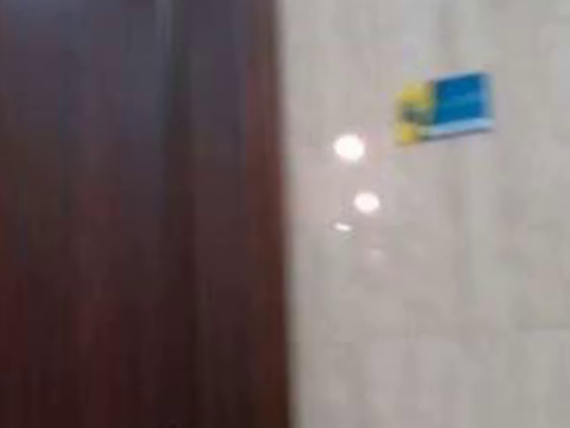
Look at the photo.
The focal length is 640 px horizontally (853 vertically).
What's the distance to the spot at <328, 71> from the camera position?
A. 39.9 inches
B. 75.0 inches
A
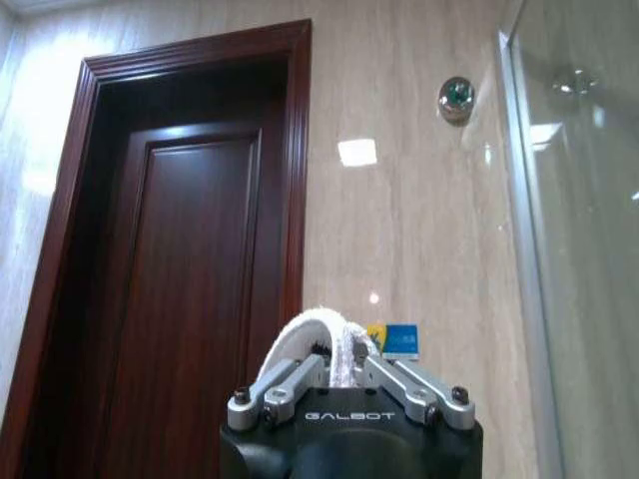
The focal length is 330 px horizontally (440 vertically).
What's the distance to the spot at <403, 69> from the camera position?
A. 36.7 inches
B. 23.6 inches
A
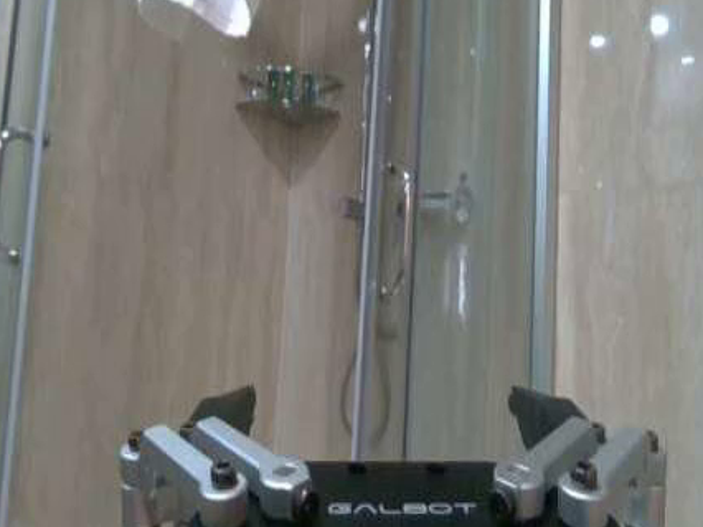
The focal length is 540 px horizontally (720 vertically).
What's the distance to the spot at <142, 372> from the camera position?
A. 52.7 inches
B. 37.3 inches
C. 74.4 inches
A
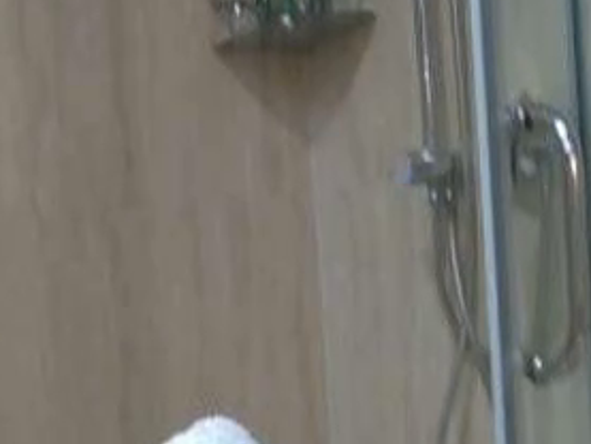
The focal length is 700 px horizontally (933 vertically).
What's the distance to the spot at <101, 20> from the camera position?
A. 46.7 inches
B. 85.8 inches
A
